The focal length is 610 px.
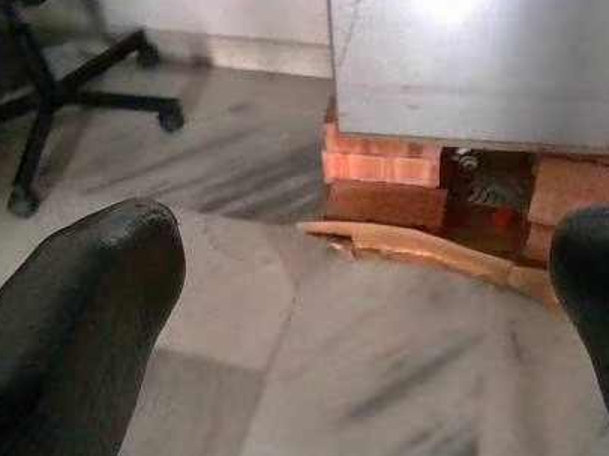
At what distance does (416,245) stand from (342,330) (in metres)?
0.180

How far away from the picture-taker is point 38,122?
1231 mm

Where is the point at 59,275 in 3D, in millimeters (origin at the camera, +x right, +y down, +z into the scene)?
(-28, 5, 72)

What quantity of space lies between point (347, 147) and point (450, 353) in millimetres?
372

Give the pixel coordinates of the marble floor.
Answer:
[342, 411]

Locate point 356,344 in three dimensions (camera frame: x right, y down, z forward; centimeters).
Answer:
(7.8, 17.5, 93.3)

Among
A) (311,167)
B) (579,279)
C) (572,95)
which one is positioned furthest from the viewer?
(311,167)

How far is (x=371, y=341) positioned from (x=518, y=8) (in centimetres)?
51.7

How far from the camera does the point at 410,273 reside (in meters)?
1.014

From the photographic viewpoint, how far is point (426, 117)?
93.0 cm

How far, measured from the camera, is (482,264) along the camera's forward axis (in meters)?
0.950

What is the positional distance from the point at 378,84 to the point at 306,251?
318mm

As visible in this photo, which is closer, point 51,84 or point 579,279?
point 579,279

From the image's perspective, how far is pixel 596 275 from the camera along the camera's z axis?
0.088 m

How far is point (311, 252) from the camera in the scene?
3.489ft

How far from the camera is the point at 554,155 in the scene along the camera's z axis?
0.905 meters

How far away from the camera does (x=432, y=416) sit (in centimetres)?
85.0

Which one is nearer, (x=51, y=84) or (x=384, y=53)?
(x=384, y=53)
